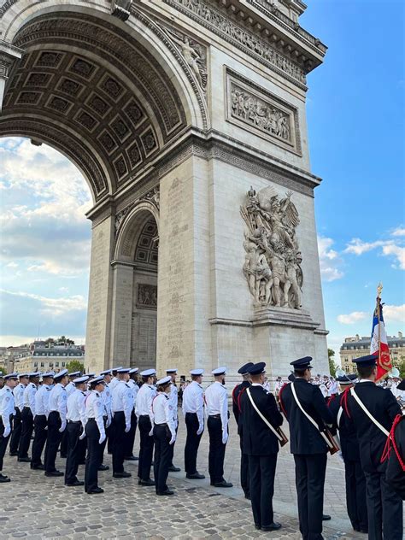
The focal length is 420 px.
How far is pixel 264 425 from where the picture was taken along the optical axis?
498cm

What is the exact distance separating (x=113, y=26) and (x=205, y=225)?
8552 mm

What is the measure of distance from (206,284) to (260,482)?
11193 millimetres

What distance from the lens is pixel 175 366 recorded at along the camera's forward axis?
15578mm

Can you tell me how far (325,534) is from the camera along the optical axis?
457 centimetres

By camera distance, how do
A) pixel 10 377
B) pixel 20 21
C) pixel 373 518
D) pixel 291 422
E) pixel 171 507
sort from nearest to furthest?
pixel 373 518
pixel 291 422
pixel 171 507
pixel 10 377
pixel 20 21

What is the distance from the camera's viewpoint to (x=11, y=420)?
859cm

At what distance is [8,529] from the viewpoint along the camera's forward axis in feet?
15.2

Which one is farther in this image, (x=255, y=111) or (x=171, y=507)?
(x=255, y=111)

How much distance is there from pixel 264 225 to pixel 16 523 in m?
14.7

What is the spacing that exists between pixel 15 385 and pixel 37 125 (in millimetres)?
17642

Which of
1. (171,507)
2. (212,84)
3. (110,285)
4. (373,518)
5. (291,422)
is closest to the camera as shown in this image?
(373,518)

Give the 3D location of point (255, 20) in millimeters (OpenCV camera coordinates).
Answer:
(2501, -11856, 20203)

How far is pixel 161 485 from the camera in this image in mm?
6012

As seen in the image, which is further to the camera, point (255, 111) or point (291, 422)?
point (255, 111)

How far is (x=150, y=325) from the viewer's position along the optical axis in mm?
22391

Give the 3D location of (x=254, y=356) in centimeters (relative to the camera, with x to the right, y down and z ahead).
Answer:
(196, 329, 1612)

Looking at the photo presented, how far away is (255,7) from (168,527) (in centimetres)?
2173

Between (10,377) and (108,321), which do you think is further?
(108,321)

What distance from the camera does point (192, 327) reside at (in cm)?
1517

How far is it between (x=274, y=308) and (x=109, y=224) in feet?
35.2

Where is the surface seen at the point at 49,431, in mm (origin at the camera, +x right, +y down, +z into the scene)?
(-2771, 2910, 7668)

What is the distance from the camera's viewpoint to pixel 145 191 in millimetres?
20594
